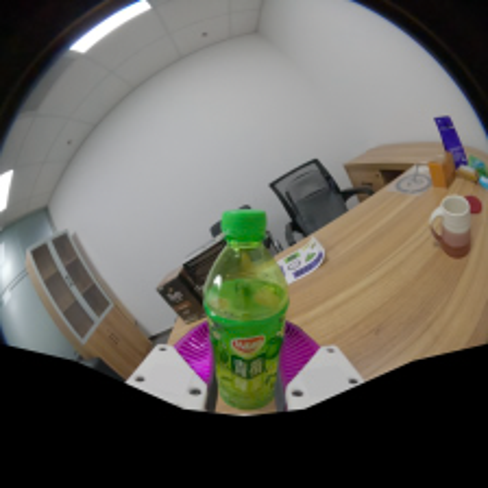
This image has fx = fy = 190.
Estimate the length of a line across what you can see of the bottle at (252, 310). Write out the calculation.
Real size ≈ 4.4 cm
Opposite edges: (205, 310), (286, 310)
Size in the image = 286 − 205 = 81 px
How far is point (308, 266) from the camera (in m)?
0.435
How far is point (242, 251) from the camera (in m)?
0.100
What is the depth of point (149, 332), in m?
2.076
